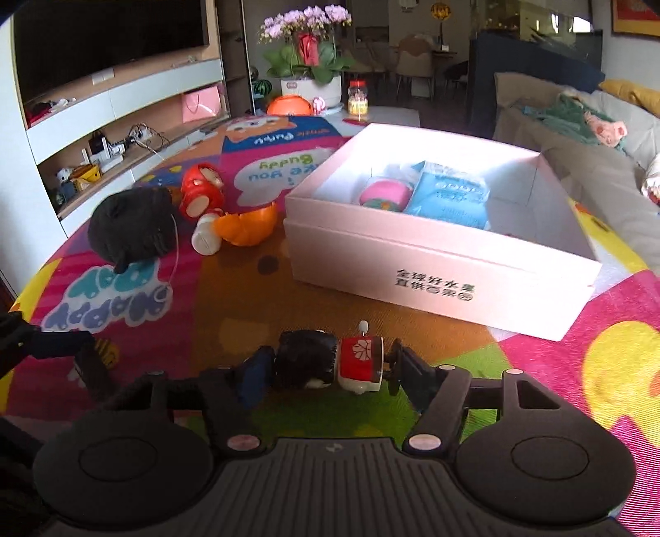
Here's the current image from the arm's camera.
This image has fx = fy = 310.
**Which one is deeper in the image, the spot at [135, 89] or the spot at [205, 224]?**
The spot at [135, 89], it's more distant.

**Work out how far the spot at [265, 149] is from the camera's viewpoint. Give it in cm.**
It's about 44.3 cm away.

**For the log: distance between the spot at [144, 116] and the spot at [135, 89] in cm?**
Estimated: 37.5 cm.

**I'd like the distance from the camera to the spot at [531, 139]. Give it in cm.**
It's about 98.1 cm away.

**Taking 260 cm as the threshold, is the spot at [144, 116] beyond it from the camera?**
no

